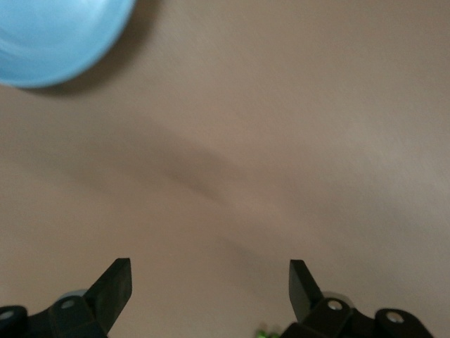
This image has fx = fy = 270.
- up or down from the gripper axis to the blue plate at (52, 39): Up
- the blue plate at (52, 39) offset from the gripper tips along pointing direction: 6.4 centimetres
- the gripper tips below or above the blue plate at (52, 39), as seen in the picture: Below
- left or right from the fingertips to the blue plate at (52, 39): Left
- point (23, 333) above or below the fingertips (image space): Below
